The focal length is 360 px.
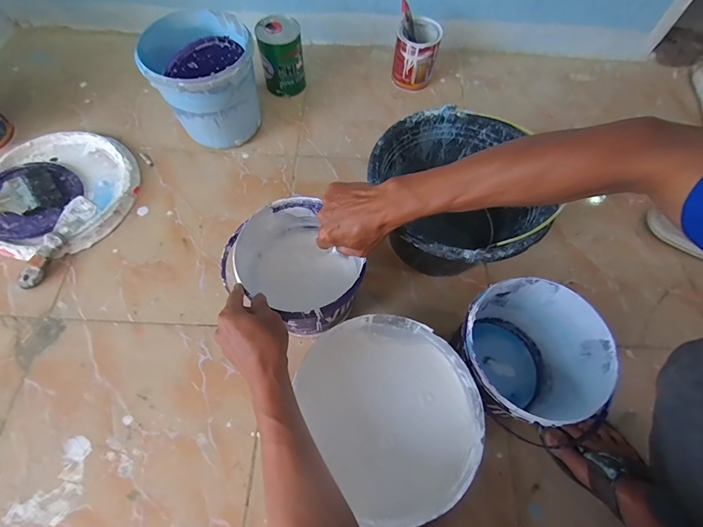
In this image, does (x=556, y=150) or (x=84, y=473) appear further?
(x=84, y=473)

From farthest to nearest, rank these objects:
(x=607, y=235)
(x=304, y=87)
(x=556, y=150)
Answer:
(x=304, y=87) → (x=607, y=235) → (x=556, y=150)

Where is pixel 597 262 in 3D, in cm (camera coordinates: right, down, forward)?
(49.8, -0.2, 71.8)

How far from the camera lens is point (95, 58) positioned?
0.90 meters

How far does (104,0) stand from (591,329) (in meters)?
1.31

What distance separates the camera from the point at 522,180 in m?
0.34

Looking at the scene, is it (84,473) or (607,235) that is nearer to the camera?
(84,473)

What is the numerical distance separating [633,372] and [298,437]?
635 mm

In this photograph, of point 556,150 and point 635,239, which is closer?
point 556,150

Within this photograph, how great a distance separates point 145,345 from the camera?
62.3 centimetres

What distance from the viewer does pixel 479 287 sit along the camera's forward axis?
681 millimetres

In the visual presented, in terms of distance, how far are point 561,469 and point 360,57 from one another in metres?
1.00

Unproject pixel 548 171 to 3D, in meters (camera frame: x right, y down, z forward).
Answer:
(0.182, -0.085, 0.328)

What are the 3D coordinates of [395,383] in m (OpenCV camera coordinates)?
(0.064, 0.177, 0.523)

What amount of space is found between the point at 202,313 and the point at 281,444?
0.41 meters

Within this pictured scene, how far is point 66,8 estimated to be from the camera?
2.960ft

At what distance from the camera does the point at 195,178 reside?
0.77 meters

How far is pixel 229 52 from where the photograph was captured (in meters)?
0.70

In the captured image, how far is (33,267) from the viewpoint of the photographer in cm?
64.4

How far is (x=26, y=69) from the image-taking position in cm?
85.3

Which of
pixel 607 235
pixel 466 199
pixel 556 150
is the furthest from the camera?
pixel 607 235

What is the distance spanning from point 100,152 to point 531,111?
1.10 meters

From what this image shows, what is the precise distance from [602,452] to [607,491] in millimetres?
51
